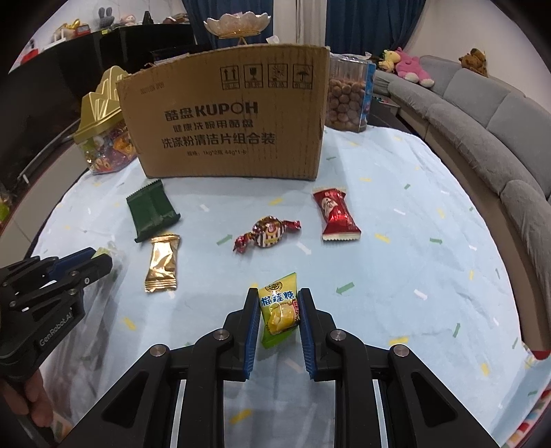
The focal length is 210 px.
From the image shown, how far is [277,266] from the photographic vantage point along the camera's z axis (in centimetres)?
16.8

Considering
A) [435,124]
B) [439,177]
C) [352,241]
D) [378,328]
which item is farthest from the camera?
[435,124]

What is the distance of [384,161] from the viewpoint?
0.272 metres

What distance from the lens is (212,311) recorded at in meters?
0.144

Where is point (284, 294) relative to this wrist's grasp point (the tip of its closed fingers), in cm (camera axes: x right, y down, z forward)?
(0.2, -0.6, -1.9)

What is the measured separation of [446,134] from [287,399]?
1192 millimetres

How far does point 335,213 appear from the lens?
182 mm

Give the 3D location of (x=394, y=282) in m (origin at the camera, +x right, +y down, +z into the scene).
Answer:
(0.096, 0.037, 0.155)

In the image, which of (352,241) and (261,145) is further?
(261,145)

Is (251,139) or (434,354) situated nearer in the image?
(434,354)

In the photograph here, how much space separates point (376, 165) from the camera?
0.265 metres

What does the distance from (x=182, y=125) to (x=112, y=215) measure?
14.4cm

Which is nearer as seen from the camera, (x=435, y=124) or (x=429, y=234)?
(x=429, y=234)

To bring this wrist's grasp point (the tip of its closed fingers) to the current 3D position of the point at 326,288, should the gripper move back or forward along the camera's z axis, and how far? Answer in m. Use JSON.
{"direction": "forward", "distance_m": 0.026}

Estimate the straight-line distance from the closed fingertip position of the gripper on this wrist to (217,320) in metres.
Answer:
0.052

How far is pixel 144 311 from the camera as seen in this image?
14.0 cm

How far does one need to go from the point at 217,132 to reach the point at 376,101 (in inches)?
25.00

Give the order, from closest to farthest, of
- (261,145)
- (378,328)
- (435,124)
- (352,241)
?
(378,328) < (352,241) < (261,145) < (435,124)

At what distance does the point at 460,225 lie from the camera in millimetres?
192

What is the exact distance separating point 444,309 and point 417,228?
92mm

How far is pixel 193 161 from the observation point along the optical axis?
8.94 inches

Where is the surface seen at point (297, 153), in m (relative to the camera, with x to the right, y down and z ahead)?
(0.020, -0.087, 0.209)

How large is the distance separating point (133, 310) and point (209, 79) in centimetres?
21.4

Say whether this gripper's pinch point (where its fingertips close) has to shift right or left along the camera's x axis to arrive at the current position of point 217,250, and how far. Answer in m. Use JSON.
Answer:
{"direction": "left", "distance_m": 0.054}

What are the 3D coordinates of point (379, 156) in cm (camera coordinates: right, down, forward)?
(15.3, -12.3, 28.2)

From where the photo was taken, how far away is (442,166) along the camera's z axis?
281 mm

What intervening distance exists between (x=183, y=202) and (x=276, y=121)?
0.132 m
